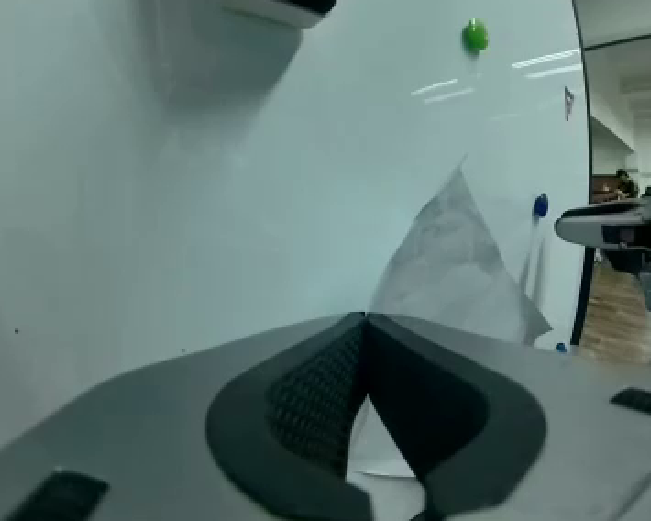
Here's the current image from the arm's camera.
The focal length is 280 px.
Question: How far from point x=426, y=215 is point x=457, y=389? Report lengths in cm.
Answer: about 14.0 centimeters

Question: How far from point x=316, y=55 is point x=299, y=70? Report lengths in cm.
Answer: about 1.4 centimeters

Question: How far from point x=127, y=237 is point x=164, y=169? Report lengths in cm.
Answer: about 3.4 centimeters

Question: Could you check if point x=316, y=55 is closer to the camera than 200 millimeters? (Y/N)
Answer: Y

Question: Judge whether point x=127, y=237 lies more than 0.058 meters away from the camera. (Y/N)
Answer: Y

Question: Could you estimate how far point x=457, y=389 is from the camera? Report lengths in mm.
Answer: about 69 millimeters

